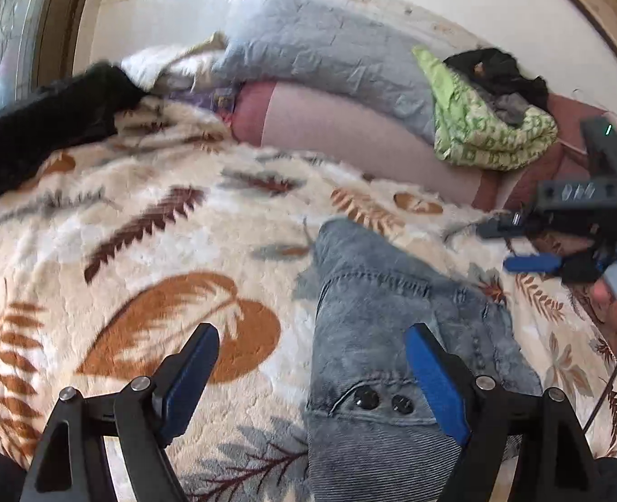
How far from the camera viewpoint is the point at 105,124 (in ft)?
1.433

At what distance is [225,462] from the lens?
0.118m

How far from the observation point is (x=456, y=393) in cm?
6.4

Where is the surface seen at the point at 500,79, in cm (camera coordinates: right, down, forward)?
(59.0, -52.9, 57.9)

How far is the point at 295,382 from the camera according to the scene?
6.92 inches

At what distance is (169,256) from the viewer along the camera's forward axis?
0.799 ft

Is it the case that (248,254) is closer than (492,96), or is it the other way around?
(248,254)

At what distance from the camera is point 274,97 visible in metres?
0.606

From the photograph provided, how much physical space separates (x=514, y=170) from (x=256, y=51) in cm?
80.2

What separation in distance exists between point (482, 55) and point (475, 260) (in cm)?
79.5

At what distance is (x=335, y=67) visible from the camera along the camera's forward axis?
555mm

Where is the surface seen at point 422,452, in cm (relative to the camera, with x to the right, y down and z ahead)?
(5.8, 10.2, 10.5)

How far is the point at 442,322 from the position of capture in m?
0.193

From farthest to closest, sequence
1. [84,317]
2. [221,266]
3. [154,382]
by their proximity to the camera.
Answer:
[221,266], [84,317], [154,382]

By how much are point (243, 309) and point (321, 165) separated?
1.449 feet

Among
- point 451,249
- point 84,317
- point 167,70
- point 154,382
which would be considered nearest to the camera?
point 154,382

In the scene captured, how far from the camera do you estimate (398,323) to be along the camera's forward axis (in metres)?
0.183

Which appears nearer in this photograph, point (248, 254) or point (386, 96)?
point (248, 254)

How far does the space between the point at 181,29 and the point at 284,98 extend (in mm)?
582

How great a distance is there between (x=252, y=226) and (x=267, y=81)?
48.9 cm

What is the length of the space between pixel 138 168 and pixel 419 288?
386 mm

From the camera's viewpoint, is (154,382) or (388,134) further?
(388,134)

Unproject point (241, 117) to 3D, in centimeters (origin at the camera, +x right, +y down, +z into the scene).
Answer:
(-16.9, -33.5, 62.6)
